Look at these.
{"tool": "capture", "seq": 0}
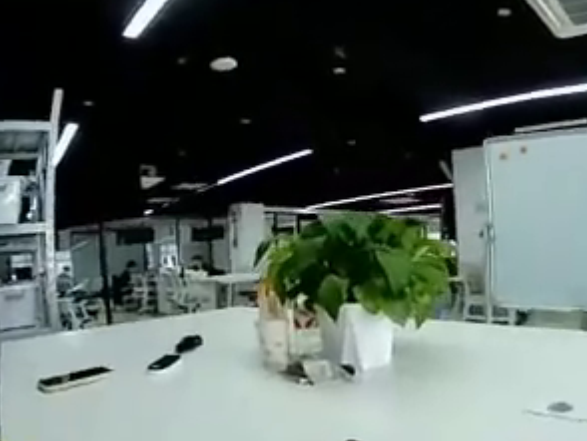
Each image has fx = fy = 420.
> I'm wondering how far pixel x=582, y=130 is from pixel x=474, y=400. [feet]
About 3.5 ft
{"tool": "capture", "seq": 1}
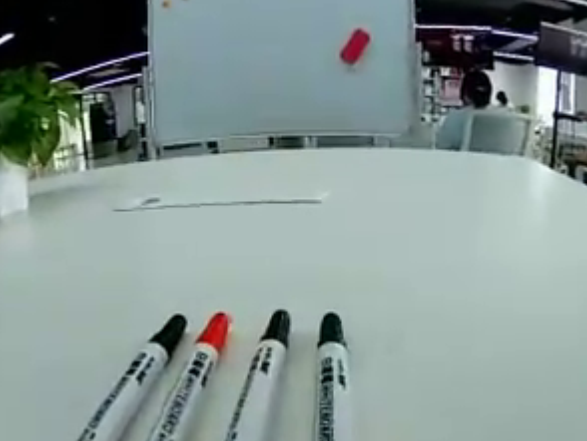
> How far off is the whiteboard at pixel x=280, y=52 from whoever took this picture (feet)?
About 4.2 ft
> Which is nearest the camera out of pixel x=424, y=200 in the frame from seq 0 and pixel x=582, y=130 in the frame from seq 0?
Pixel x=582, y=130 in the frame from seq 0
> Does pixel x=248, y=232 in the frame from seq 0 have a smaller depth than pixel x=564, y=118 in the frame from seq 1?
Nope
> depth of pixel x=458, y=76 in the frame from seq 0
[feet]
About 11.8 ft
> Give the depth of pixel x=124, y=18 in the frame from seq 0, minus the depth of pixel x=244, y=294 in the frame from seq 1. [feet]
8.0 ft
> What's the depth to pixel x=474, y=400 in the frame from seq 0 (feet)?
About 1.7 ft
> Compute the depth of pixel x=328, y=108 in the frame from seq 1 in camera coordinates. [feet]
About 4.3 ft
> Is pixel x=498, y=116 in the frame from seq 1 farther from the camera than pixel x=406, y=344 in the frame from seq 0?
Yep
